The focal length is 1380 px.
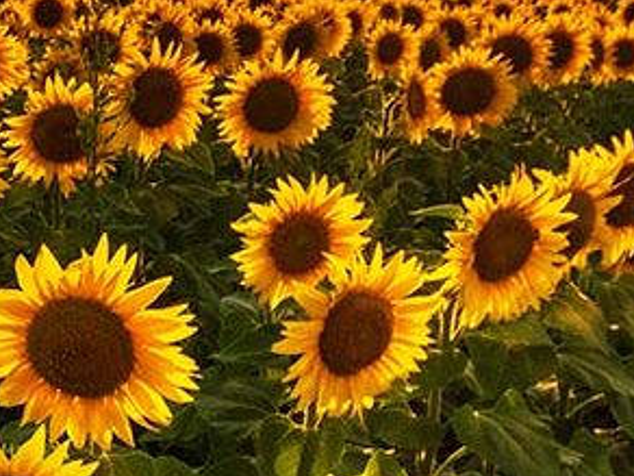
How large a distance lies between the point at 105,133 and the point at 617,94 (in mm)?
6155

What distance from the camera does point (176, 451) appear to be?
5.57m

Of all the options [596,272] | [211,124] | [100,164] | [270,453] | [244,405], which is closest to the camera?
[270,453]

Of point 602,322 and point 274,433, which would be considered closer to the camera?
point 274,433

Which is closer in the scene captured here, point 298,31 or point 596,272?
point 596,272

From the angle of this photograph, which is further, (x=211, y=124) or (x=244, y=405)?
(x=211, y=124)

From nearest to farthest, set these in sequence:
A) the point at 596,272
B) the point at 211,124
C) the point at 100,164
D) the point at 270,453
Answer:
the point at 270,453, the point at 596,272, the point at 100,164, the point at 211,124

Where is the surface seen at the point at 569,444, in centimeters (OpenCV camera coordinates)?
(85, 70, 460)

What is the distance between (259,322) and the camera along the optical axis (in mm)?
4582

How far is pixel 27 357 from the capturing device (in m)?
3.39

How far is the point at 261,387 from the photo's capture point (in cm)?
434

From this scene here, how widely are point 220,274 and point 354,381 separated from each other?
9.37 feet

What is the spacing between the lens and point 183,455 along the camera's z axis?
5648mm

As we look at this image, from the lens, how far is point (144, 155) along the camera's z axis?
7.32 meters

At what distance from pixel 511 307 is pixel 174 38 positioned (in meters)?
6.97

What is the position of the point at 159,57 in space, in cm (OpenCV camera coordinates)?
(-82, -95, 750)

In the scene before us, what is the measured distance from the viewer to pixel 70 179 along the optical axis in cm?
688

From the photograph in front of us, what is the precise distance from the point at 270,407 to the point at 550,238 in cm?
101

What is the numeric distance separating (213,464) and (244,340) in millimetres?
522

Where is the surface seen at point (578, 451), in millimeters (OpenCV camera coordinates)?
(836, 686, 4383)

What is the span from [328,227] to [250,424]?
0.77m

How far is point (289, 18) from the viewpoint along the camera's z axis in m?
11.8

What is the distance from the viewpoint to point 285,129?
296 inches
